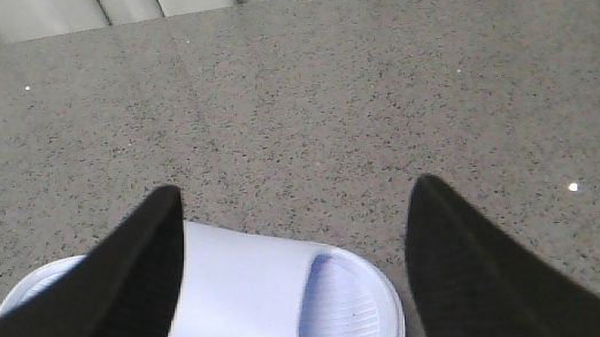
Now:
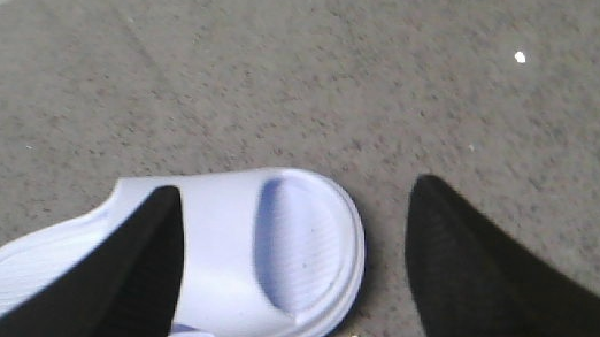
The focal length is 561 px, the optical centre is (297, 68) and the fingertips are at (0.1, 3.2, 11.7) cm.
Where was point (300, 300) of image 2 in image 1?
out of view
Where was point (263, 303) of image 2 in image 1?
out of view
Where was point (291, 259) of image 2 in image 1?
out of view
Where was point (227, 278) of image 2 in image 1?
out of view
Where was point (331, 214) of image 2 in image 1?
[375, 302]
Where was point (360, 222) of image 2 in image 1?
[403, 316]
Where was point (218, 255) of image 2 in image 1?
[263, 317]
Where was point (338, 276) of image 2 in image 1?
out of view
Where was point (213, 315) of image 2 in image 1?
out of view
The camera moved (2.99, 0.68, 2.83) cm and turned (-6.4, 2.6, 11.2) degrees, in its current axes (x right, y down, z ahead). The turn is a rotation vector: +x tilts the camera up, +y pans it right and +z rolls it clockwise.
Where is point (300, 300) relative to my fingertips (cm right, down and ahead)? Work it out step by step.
Match in image 1: out of view, so can't triangulate
Estimated depth ≈ 26.1 cm
Right of the camera = (x - centre x) · depth / focal length = (300 - 297) · 26.1 / 561 = 0.1 cm
Down from the camera = (y - centre y) · depth / focal length = (300 - 68) · 26.1 / 561 = 10.8 cm
Offset = (right, down, depth) - fingertips = (0.1, 10.8, 26.1) - (0.1, 3.2, 11.7) = (0.0, 7.6, 14.4) cm
Between the fingers? no
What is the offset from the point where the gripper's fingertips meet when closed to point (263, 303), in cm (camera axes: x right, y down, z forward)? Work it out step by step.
Match in image 1: out of view, so can't triangulate
Estimated depth ≈ 25.1 cm
Right of the camera = (x - centre x) · depth / focal length = (263 - 297) · 25.1 / 561 = -1.5 cm
Down from the camera = (y - centre y) · depth / focal length = (303 - 68) · 25.1 / 561 = 10.5 cm
Offset = (right, down, depth) - fingertips = (-1.5, 10.5, 25.1) - (0.1, 3.2, 11.7) = (-1.6, 7.3, 13.4) cm
Between the fingers? no
